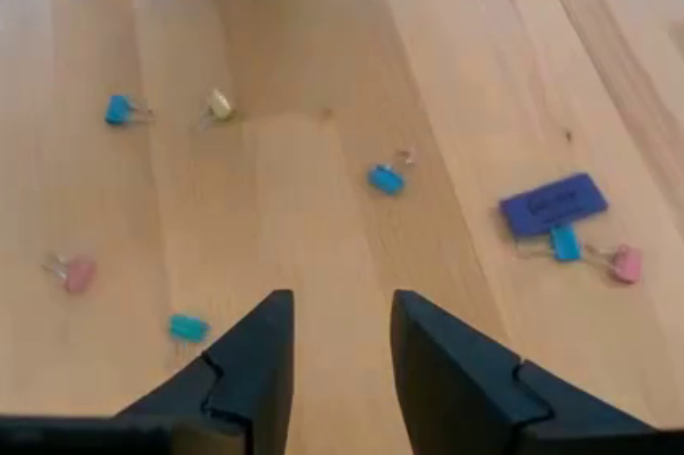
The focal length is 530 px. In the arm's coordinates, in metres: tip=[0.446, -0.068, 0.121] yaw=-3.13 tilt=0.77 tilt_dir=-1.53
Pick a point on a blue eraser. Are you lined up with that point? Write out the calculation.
Blue eraser: at (546, 208)
Spot straight below the gripper: (317, 389)
Gap right in the picture ≈ 0.108 m
Gap up in the picture ≈ 0.078 m
Picture right, in the arm's axes = (cos(yaw), sin(yaw)) = (cos(-3.13), sin(-3.13)) = (-1.000, -0.012)
Picture up, in the arm's axes = (-sin(yaw), cos(yaw)) = (0.012, -1.000)
Move = gap right · picture right + gap up · picture up = 0.108 · (-1.000, -0.012) + 0.078 · (0.012, -1.000) = (-0.107, -0.079) m
New position = tip + move = (0.446, -0.068) + (-0.107, -0.079) = (0.339, -0.147) m
Distance to move = √((-0.107)² + (-0.079)²) = 0.133 m
Lined up (within 0.02 m)? 0.133 ≥ 0.02, so no
